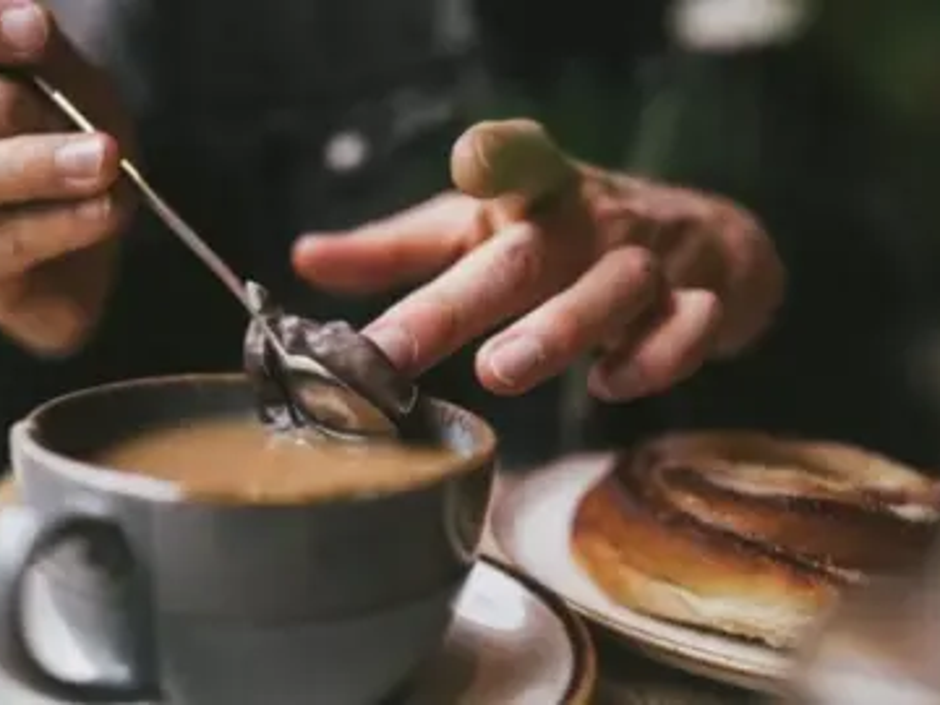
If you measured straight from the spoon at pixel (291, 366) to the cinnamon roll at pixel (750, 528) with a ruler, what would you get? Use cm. Around 12.5 cm.
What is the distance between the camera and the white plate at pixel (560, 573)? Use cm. Around 62.0 cm.
